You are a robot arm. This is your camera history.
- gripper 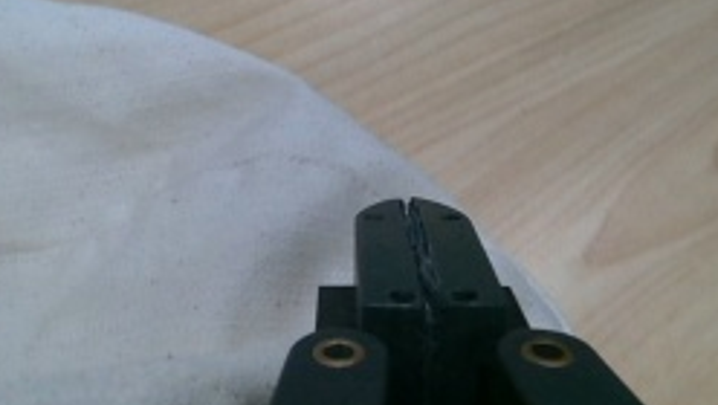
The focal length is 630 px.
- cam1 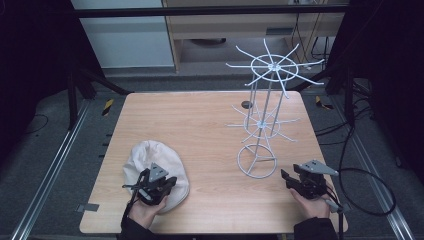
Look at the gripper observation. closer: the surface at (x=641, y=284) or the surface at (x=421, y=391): the surface at (x=421, y=391)
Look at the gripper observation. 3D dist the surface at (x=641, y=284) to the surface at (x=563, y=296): 2.2 centimetres
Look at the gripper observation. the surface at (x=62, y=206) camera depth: 17.3 centimetres
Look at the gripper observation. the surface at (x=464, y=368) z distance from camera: 8.0 centimetres
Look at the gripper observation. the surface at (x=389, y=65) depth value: 20.8 centimetres
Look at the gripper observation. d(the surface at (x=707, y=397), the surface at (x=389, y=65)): 13.2 centimetres
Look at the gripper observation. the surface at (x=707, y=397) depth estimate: 15.7 centimetres
